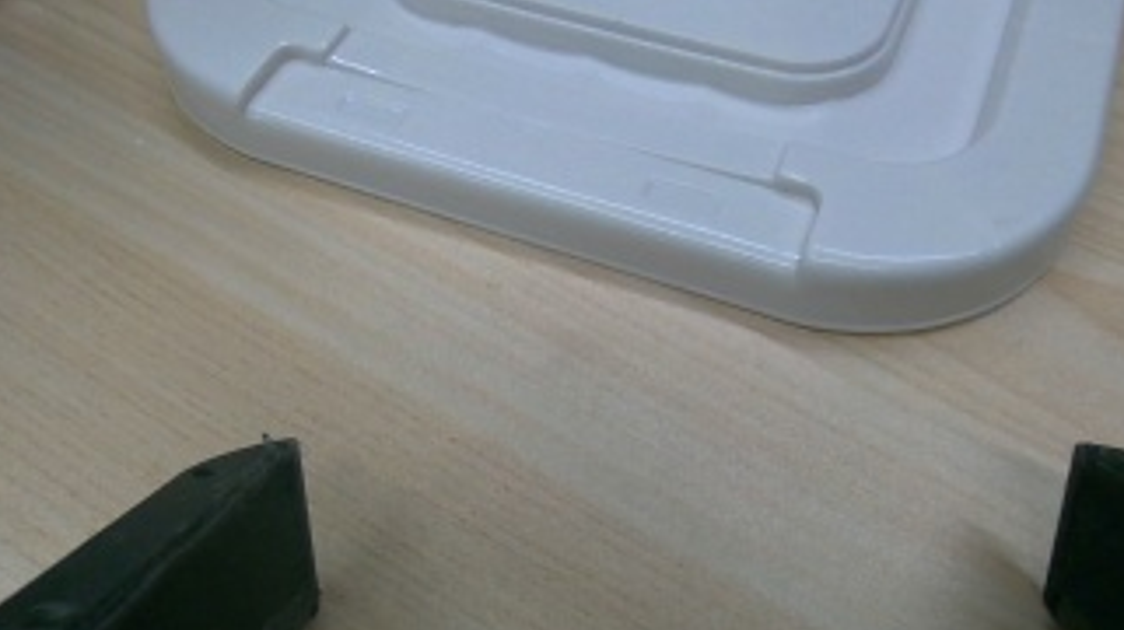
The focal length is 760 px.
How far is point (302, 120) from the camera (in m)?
0.122
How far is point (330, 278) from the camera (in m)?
0.120
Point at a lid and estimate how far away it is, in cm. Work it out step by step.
Pixel: (695, 138)
Endpoints: (281, 164), (1094, 164)
Size in the image = 1094 - 281 = 813 px
Physical size: about 12.9 cm
Depth = focal length * physical size / size in the image = 760 * 12.9 / 813 = 12.1 cm
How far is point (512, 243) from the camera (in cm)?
12.3
